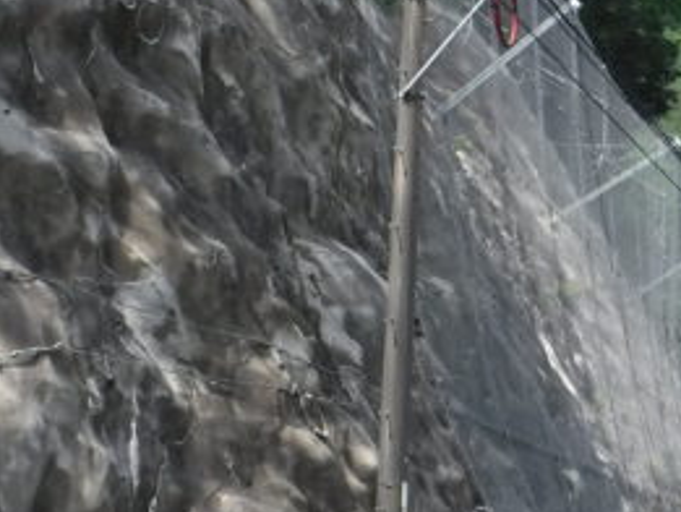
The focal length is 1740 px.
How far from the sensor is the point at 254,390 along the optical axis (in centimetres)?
1480

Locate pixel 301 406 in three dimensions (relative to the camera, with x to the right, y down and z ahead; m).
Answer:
(-0.34, 1.33, 15.42)

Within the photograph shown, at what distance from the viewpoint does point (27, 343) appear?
40.1 feet

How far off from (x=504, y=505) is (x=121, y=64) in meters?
8.17

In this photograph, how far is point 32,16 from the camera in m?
14.1

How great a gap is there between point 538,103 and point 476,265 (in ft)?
24.6

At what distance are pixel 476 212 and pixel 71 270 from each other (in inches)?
487

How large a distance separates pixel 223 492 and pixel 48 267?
7.51 feet

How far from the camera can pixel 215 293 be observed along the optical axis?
48.6ft

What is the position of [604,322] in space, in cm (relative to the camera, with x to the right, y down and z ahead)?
(478, 121, 3139)

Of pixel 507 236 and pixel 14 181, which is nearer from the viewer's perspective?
pixel 14 181

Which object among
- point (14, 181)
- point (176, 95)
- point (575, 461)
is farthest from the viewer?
point (575, 461)

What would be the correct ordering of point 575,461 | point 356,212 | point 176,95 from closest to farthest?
point 176,95
point 356,212
point 575,461

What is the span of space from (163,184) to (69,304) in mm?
2152

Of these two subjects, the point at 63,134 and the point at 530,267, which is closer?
the point at 63,134

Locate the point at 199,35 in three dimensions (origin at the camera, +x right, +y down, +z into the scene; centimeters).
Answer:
(-133, -209, 1664)

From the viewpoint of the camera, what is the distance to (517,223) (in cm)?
2718

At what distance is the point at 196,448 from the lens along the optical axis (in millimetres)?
13680

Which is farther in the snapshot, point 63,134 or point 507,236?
point 507,236

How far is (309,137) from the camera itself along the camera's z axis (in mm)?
18646

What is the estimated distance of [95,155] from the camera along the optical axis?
13985 millimetres

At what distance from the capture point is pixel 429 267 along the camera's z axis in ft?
71.6

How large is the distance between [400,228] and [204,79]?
2.77 meters
